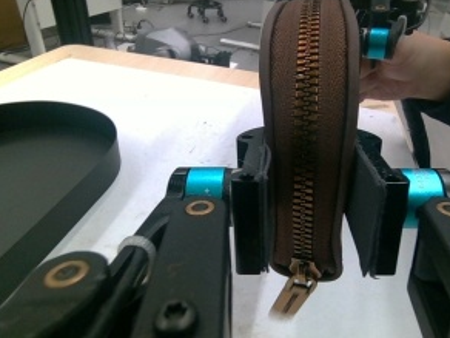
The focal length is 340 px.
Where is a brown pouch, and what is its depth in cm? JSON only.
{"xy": [310, 36], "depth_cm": 9.0}
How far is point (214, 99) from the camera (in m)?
0.444
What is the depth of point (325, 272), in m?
0.101
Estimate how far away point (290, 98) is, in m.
0.089
